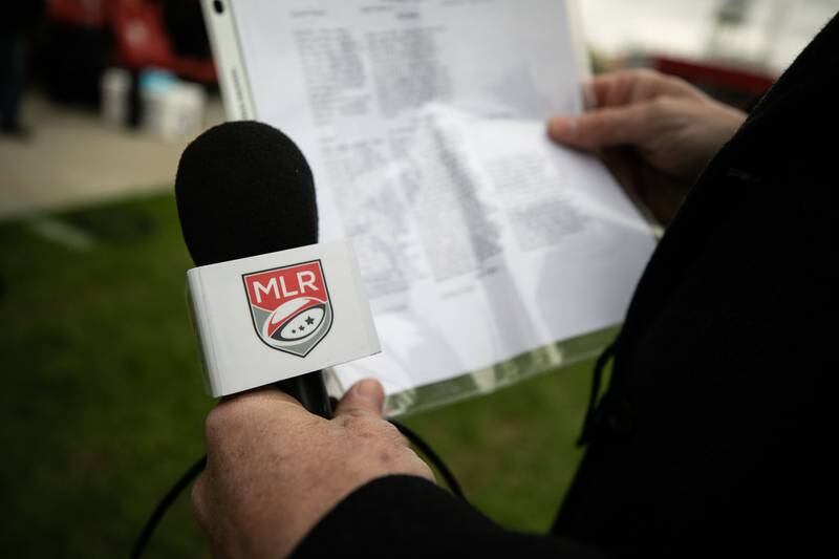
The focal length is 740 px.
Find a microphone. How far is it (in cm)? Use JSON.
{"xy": [249, 209], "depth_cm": 33.7}
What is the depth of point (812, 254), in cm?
34.1
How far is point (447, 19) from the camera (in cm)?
49.3
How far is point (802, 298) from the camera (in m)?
0.339
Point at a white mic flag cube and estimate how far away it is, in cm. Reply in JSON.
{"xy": [279, 316], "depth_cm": 32.6}
